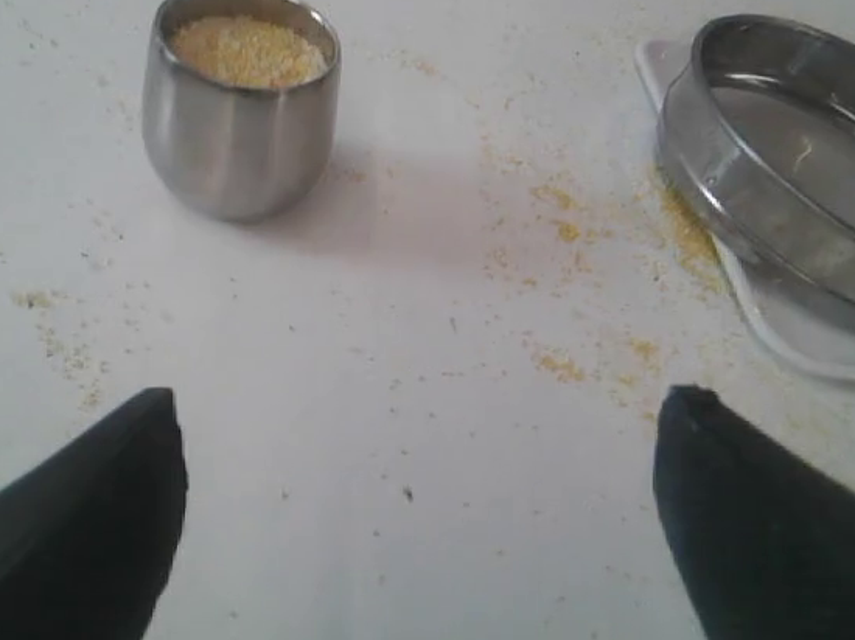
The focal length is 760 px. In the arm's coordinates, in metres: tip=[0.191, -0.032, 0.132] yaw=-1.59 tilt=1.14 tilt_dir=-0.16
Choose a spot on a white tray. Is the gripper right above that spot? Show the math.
White tray: at (823, 348)
Where the gripper would land: below the image
Offset right in the image ≈ 0.234 m
Offset up in the image ≈ 0.150 m
Image right, in the arm's axes = (cos(yaw), sin(yaw)) = (cos(-1.59), sin(-1.59)) = (-0.019, -1.000)
Image up, in the arm's axes = (-sin(yaw), cos(yaw)) = (1.000, -0.019)
Move = offset right * image right + offset up * image up = 0.234 * (-0.019, -1.000) + 0.150 * (1.000, -0.019) = (0.146, -0.237) m
New position = tip + move = (0.191, -0.032) + (0.146, -0.237) = (0.337, -0.269) m
Length of the move = sqrt(0.146^2 + (-0.237)^2) = 0.278 m
Lined up (within 0.02 m)? 0.278 >= 0.02, so no
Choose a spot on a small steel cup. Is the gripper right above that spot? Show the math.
Small steel cup: at (238, 154)
Where the gripper would land: below the image
Offset right in the image ≈ -0.040 m
Offset up in the image ≈ 0.151 m
Image right, in the arm's axes = (cos(yaw), sin(yaw)) = (cos(-1.59), sin(-1.59)) = (-0.019, -1.000)
Image up, in the arm's axes = (-sin(yaw), cos(yaw)) = (1.000, -0.019)
Move = offset right * image right + offset up * image up = -0.040 * (-0.019, -1.000) + 0.151 * (1.000, -0.019) = (0.152, 0.037) m
New position = tip + move = (0.191, -0.032) + (0.152, 0.037) = (0.343, 0.005) m
Length of the move = sqrt(0.152^2 + 0.037^2) = 0.156 m
Lined up (within 0.02 m)? 0.156 >= 0.02, so no
